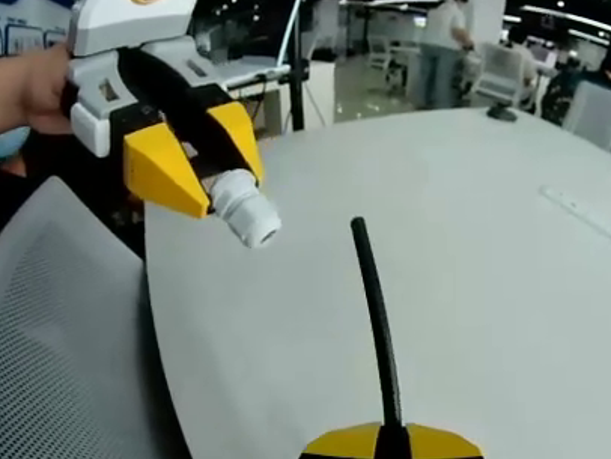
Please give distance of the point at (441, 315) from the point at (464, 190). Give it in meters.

0.251

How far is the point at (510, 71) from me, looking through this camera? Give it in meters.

2.182

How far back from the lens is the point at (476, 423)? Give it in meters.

0.165

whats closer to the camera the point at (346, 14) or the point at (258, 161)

point at (258, 161)

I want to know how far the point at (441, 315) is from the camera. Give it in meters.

0.251

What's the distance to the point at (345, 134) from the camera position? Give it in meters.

0.652

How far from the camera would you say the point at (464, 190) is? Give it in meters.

0.428

